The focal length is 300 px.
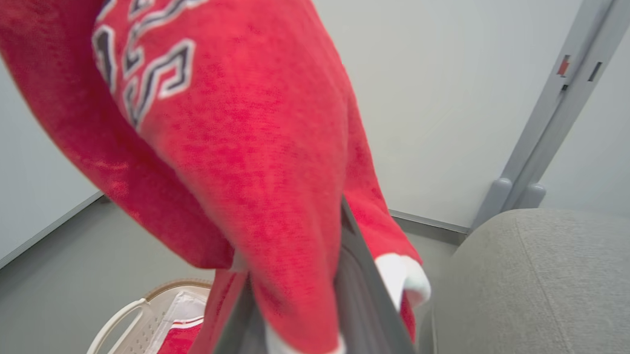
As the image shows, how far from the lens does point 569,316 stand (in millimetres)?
280

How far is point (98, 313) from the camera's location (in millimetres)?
560

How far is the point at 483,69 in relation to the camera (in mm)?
557

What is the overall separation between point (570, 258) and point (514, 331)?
0.348ft

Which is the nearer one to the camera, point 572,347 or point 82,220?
point 572,347

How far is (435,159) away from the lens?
67.4 centimetres

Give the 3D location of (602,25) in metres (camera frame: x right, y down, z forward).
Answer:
(0.481, -0.254, 0.484)

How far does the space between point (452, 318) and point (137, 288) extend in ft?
1.946

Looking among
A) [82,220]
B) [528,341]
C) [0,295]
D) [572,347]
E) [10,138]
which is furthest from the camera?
[82,220]

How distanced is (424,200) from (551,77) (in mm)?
349

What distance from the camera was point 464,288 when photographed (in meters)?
0.411

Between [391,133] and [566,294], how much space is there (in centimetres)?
43.2

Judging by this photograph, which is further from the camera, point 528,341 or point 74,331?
point 74,331

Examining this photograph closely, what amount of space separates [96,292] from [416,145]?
0.745 metres

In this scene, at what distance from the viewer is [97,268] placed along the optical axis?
0.640 m

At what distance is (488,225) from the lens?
445mm

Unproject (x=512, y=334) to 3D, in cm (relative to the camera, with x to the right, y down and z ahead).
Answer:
(19.5, 15.7, 30.4)

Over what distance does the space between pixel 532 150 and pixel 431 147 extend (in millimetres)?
196

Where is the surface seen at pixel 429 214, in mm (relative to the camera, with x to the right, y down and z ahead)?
(281, 93, 752)

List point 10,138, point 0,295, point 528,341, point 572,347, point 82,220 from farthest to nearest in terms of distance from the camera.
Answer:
point 82,220 → point 0,295 → point 10,138 → point 528,341 → point 572,347

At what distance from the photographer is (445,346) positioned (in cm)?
42.0

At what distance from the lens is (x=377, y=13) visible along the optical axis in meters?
0.549
